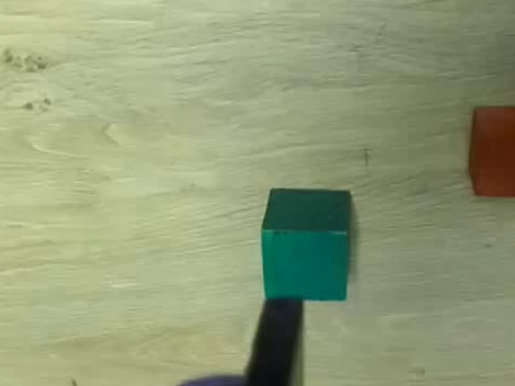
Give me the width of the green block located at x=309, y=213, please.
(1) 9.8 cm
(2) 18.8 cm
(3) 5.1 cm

3

